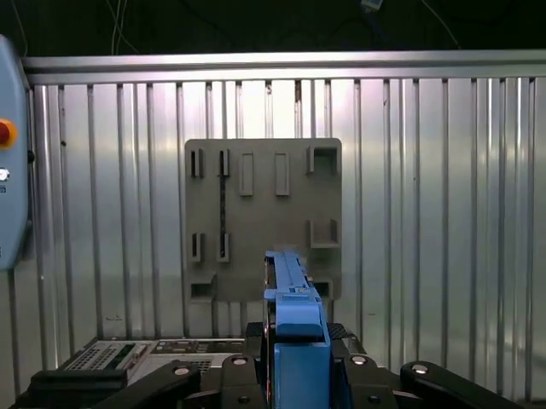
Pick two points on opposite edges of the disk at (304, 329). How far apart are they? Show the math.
Real span: about 2.6 cm
Endpoints: (264, 331), (327, 328)
Span in the image = sqrt((327 - 264)^2 + (331 - 328)^2) = 63 px
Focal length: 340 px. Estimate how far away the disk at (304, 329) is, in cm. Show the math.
Distance = focal length * real span / span in the image = 340 * 2.6 / 63 = 14.0 cm
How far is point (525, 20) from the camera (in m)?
1.283
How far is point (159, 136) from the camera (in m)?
0.456
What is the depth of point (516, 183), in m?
0.462
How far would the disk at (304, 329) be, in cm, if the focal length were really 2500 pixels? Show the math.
Distance = focal length * real span / span in the image = 2500 * 2.6 / 63 = 103.2 cm
